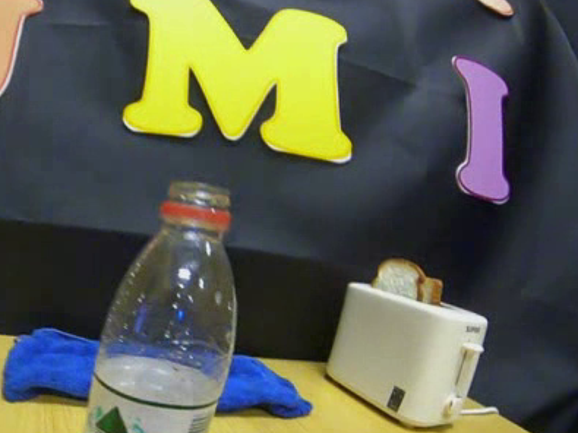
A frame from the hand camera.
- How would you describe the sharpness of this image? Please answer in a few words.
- Somewhat soft and blurry
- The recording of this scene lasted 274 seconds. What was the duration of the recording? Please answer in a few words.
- 274 seconds
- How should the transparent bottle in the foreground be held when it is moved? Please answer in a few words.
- Upright, with a gentle grip
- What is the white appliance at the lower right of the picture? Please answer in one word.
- Toaster
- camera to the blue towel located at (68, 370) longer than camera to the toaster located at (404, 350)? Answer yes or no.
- no
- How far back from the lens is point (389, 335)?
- 54.3 cm
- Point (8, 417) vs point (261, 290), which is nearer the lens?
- point (8, 417)
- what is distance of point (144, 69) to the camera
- 58.6 cm
